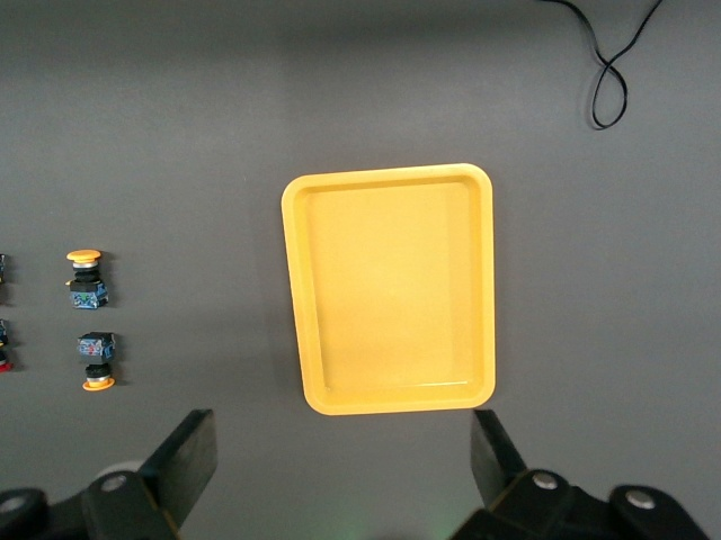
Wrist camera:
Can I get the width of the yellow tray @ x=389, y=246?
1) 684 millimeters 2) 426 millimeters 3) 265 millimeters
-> 3
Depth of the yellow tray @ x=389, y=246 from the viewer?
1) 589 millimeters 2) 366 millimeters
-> 1
